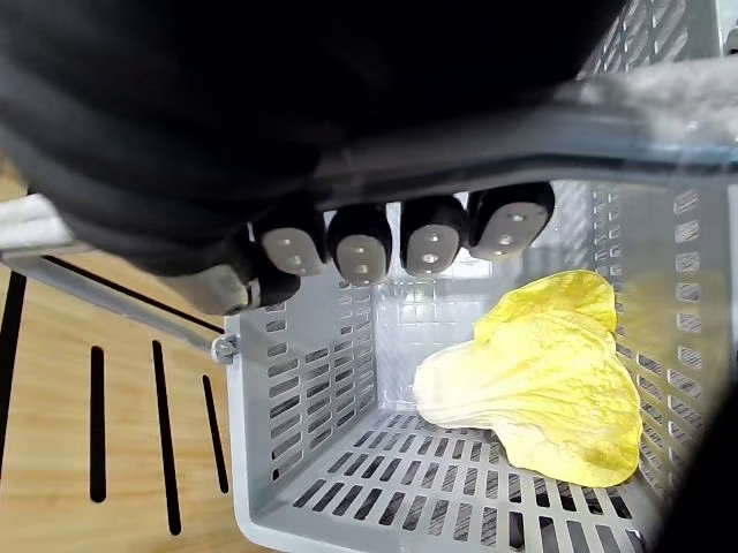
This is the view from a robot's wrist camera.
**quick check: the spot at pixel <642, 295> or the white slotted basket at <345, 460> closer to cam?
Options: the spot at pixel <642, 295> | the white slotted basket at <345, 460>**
the spot at pixel <642, 295>

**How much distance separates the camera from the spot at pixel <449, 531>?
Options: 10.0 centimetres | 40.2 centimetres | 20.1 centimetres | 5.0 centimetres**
20.1 centimetres

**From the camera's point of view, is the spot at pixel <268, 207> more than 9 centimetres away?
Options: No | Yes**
No

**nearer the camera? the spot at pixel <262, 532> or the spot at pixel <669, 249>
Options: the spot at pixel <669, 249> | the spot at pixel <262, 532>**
the spot at pixel <669, 249>

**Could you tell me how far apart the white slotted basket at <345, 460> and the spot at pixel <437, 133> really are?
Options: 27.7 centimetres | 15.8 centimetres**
27.7 centimetres

